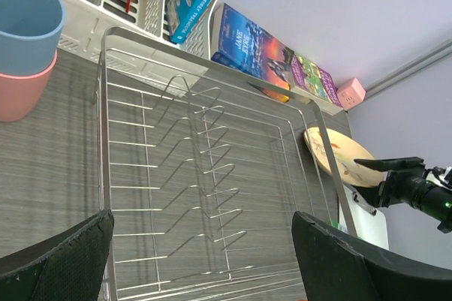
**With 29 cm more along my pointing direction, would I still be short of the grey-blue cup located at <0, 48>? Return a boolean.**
false

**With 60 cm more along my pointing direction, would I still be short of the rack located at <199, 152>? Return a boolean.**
false

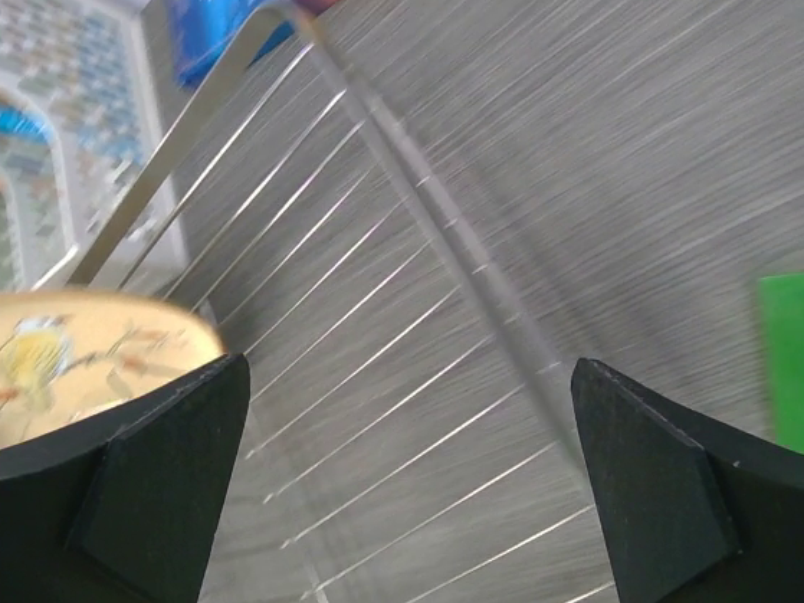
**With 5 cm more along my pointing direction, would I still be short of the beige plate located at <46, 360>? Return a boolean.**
true

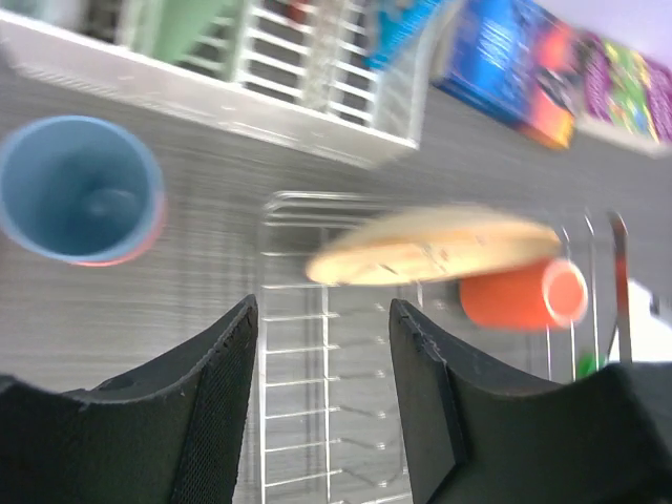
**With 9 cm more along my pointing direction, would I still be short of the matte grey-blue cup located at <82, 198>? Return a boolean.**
true

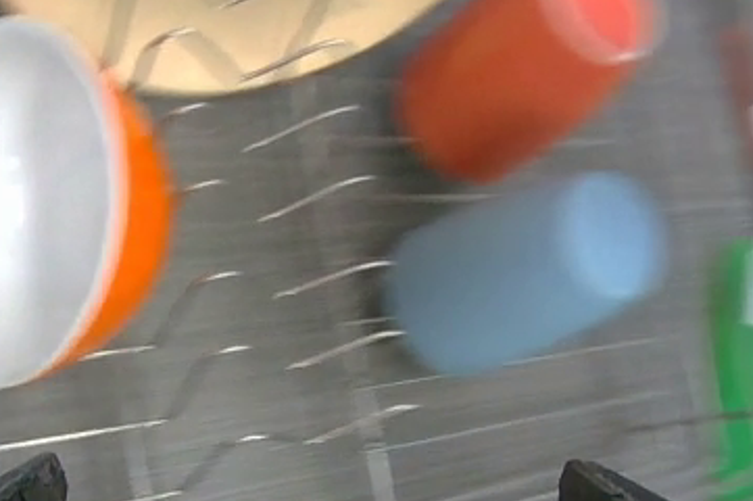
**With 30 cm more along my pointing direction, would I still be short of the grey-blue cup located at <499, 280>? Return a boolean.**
false

